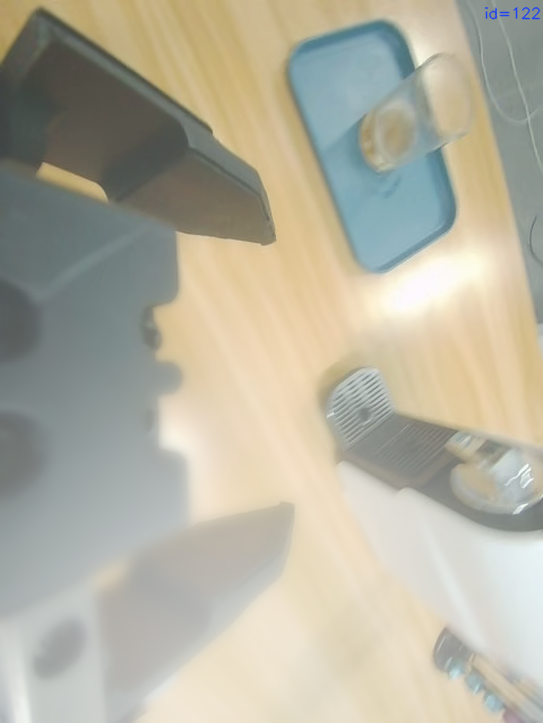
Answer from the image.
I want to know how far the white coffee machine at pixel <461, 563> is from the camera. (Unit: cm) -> 26.9 cm
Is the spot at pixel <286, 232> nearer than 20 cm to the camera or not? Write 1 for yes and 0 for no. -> 0
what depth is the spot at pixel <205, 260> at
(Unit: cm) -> 31.9 cm
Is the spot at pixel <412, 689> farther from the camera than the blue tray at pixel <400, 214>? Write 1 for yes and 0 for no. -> 1
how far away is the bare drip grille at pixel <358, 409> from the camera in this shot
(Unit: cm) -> 38.2 cm
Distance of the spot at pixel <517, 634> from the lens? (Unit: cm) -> 25.5 cm
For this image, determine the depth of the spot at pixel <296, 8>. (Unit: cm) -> 32.0 cm
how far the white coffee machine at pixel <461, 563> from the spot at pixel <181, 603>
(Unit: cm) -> 28.8 cm
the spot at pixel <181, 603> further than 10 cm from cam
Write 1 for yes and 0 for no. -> 0
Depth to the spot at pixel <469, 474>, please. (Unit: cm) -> 26.2 cm
